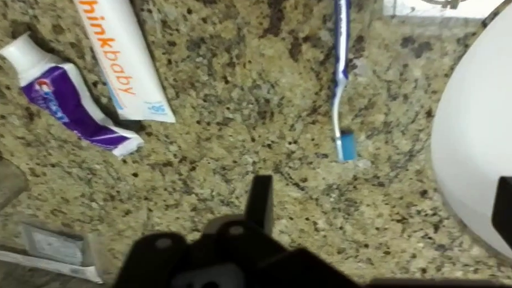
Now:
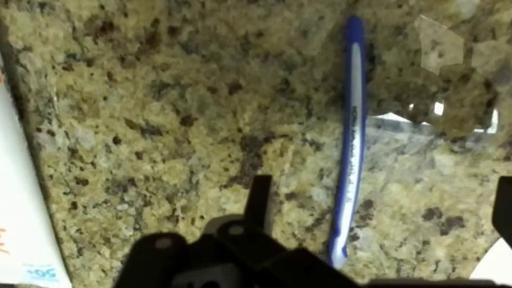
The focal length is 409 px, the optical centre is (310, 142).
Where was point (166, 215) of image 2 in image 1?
[227, 62]
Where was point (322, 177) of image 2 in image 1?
[325, 22]
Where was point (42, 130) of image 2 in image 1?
[144, 10]
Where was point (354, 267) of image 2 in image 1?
[357, 90]
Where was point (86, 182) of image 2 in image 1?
[174, 43]
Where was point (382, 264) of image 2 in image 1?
[376, 86]
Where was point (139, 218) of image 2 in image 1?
[210, 66]
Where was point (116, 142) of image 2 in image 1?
[189, 12]
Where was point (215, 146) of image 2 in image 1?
[251, 7]
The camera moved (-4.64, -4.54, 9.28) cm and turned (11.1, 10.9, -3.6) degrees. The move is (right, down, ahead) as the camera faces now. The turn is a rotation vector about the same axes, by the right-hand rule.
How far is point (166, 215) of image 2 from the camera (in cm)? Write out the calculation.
Same point in image 1: (227, 62)
Lens distortion: small
Without the rotation = (227, 62) rotated by (-11.1, -10.9, 3.6) degrees = (147, 132)
Parallax in y = 132 - 215 = -83 px
Pixels from centre = 132 - 142 = -10 px
Depth = (focal length · move down - pixels from centre · move ahead) / parallax = (409 · (-4.54) - (-10) · 9.28) / (-83) = (-1856.86 - (-92.8)) / (-83) = -1764.06 / (-83) = 21.3 cm
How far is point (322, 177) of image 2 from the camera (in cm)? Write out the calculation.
Same point in image 1: (325, 22)
Lens distortion: small
Without the rotation = (325, 22) rotated by (-11.1, -10.9, 3.6) degrees = (252, 103)
Parallax in y = 103 - 177 = -74 px
Pixels from centre = 103 - 142 = -39 px
Depth = (focal length · move down - pixels from centre · move ahead) / parallax = (409 · (-4.54) - (-39) · 9.28) / (-74) = (-1856.86 - (-361.92)) / (-74) = -1494.94 / (-74) = 20.2 cm
